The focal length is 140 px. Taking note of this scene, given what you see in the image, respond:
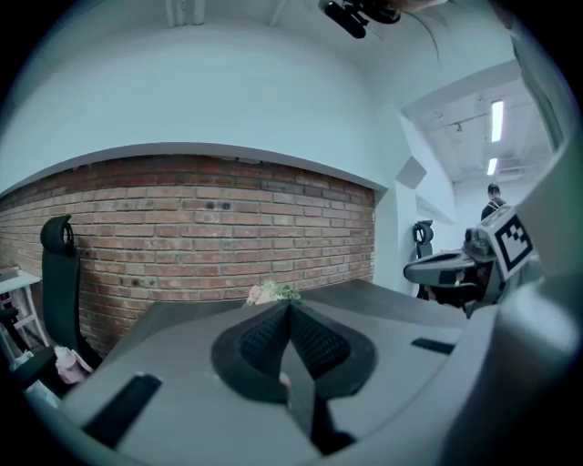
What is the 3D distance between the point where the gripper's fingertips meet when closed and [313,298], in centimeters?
60.4

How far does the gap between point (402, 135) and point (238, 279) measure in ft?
4.610

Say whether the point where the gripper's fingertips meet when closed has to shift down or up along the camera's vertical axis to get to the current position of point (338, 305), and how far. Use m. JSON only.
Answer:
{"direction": "down", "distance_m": 0.273}

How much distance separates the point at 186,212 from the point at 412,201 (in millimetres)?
1548

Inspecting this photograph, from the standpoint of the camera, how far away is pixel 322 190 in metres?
0.797

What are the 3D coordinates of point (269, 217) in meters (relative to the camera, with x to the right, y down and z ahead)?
(-0.107, -0.077, 0.668)

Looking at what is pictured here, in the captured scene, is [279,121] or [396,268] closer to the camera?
[279,121]

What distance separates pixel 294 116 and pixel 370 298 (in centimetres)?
98.5

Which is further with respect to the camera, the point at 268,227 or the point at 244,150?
the point at 268,227

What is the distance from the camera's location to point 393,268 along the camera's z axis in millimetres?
859

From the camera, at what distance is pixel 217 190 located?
1.865 feet

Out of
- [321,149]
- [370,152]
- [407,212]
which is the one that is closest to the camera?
[321,149]

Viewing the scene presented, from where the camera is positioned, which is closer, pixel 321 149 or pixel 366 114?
pixel 321 149

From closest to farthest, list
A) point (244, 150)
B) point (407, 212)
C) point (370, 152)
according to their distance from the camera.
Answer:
point (244, 150) → point (370, 152) → point (407, 212)

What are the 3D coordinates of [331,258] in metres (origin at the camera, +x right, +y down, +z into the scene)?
(0.247, 0.163, 0.820)

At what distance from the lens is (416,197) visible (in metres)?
1.127

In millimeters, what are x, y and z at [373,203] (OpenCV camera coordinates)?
(673, -238, 1005)

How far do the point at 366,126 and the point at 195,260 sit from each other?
138.6cm

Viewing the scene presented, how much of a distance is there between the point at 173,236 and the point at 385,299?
1.028 metres

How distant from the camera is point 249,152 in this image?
1.728 feet

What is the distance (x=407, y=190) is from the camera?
2.956 feet

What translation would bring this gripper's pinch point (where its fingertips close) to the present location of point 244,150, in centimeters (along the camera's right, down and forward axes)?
(-20.2, -39.8, 40.0)

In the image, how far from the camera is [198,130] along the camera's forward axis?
0.405 metres

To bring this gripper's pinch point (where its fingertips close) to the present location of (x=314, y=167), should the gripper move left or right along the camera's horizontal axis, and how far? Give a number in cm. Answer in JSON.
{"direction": "right", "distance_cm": 11.4}

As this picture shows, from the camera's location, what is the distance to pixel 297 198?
73.0 centimetres

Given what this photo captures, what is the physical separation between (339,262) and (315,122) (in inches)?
33.08

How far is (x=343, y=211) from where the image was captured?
34.05 inches
